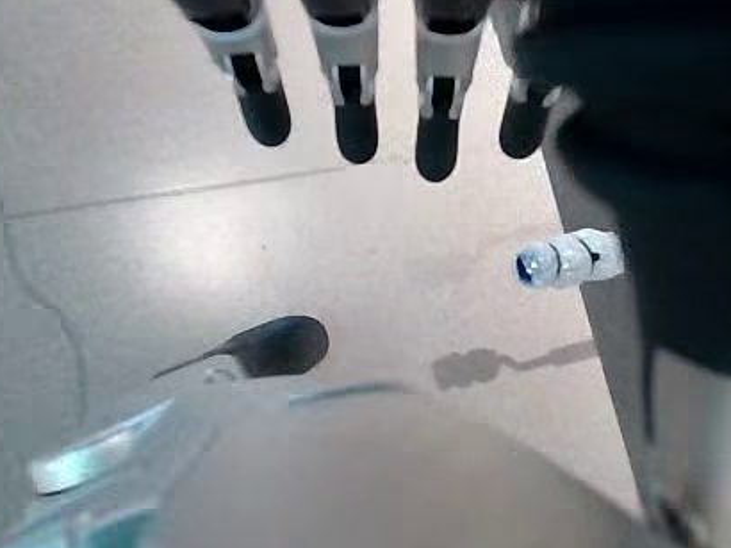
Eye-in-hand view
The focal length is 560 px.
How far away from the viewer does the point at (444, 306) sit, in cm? 69.0 cm
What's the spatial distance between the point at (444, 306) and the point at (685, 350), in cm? 61.2 cm
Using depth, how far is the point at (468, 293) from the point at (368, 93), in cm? 52.7 cm
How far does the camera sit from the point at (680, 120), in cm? 6.5 cm
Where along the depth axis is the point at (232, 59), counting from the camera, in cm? 14.7 cm
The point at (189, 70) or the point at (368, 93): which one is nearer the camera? the point at (368, 93)
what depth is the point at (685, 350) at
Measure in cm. 8.1 cm
